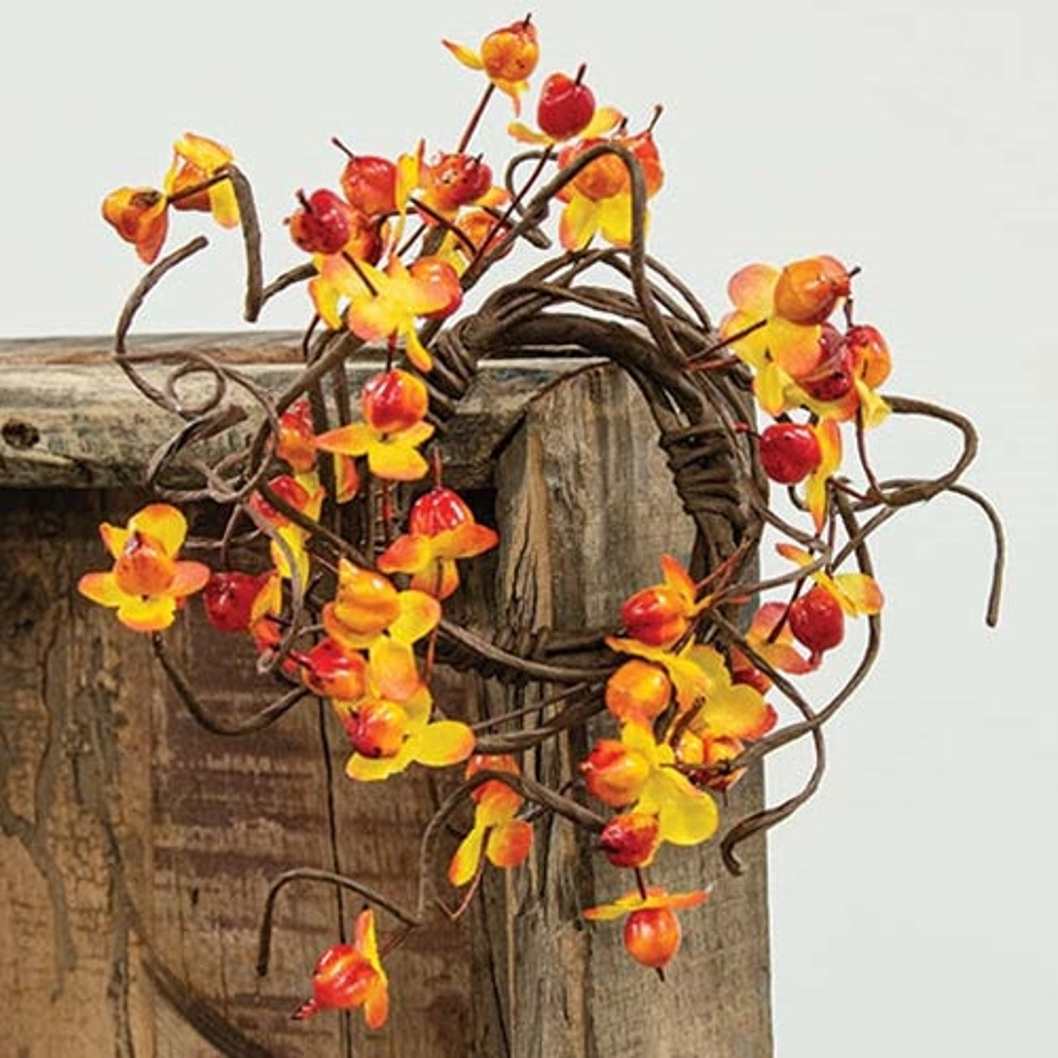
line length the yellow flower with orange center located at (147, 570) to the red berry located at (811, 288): 0.15 meters
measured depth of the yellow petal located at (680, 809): 0.96 meters
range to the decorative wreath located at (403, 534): 1.01 meters
